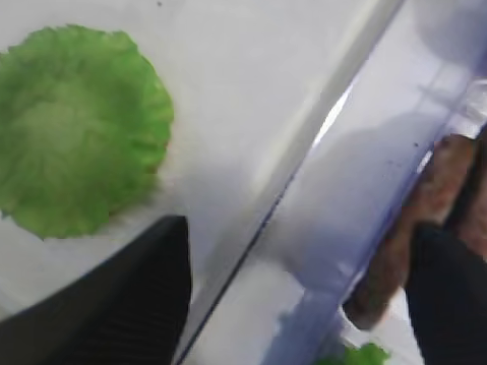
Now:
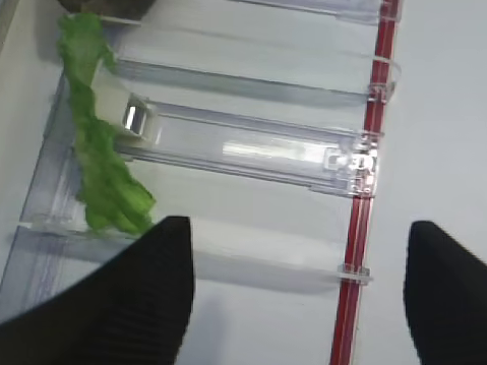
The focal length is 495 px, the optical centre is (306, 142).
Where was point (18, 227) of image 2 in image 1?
out of view
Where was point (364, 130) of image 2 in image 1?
out of view
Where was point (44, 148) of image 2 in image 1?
out of view
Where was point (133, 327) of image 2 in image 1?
on the gripper
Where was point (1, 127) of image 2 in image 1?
[227, 334]
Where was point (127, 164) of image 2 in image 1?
out of view
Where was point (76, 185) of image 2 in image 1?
out of view
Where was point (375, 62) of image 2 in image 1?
out of view
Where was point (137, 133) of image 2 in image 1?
out of view
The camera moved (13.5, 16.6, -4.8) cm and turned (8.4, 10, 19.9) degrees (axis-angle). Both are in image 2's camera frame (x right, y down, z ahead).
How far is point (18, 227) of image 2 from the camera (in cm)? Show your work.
Same point in image 1: out of view, so can't triangulate
Estimated depth ≈ 27.7 cm
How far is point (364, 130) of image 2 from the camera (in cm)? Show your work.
Same point in image 1: out of view, so can't triangulate
Estimated depth ≈ 29.3 cm
